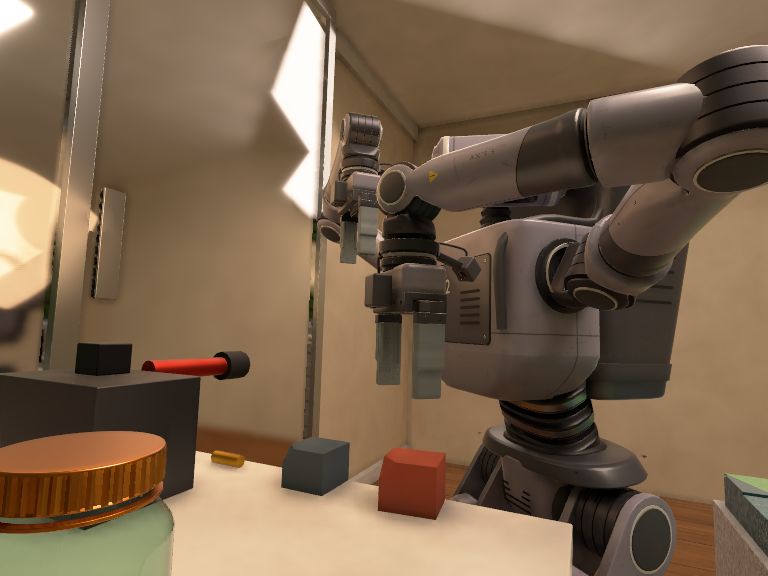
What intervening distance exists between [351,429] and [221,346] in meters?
1.32

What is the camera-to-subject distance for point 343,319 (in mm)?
2584

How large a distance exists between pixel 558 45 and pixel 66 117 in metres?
2.54

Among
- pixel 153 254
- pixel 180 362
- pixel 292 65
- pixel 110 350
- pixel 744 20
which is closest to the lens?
pixel 110 350

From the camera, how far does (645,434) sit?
9.191ft

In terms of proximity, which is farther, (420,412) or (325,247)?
(420,412)

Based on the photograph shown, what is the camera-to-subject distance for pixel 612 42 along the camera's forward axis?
2.53 metres

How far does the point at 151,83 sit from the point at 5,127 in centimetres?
45.0

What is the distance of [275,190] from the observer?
185.4cm

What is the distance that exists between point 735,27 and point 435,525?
3165 millimetres

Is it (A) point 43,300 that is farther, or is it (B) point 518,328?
(A) point 43,300

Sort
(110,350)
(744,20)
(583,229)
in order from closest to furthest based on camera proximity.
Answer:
1. (110,350)
2. (583,229)
3. (744,20)

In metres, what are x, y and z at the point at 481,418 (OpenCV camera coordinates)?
(0.721, 0.965, 3.235)

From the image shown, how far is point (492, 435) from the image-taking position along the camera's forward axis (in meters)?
0.91

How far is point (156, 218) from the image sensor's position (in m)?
1.33

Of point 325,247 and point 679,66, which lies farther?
point 679,66

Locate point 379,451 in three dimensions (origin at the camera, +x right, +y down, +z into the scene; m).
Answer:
(-0.031, 1.125, 3.012)

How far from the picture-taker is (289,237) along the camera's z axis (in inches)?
76.31

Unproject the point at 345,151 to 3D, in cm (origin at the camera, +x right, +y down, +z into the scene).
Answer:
(-6.4, -22.8, 73.0)

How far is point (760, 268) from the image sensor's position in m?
2.64

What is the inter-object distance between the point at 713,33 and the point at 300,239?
254.9 cm

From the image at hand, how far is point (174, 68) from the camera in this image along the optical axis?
55.14 inches

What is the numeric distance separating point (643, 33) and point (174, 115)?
2.52 metres
